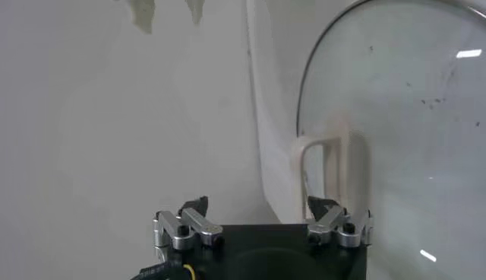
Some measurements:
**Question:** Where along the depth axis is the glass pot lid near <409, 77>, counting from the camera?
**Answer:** I'd estimate 16.8 cm.

